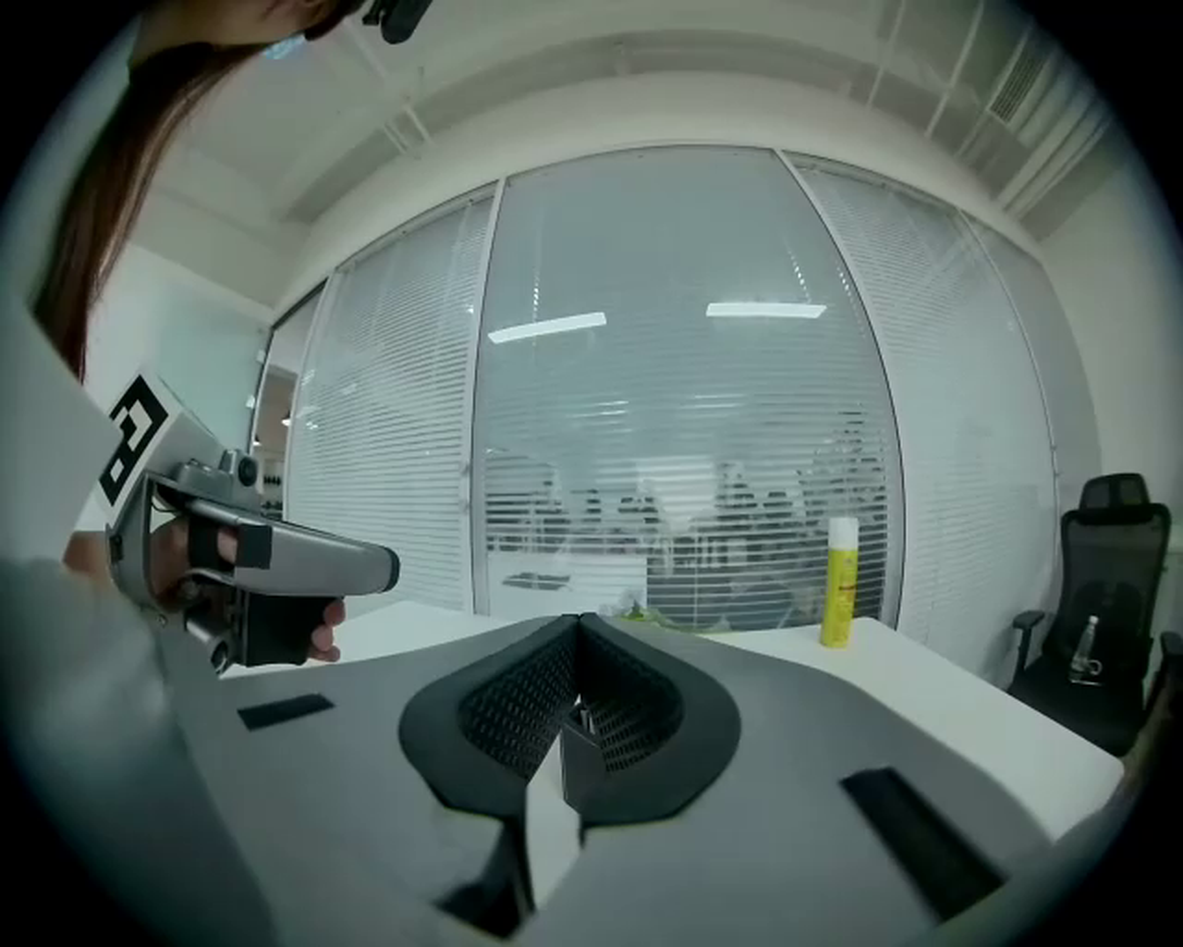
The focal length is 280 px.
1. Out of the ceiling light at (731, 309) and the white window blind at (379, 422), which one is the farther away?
white window blind
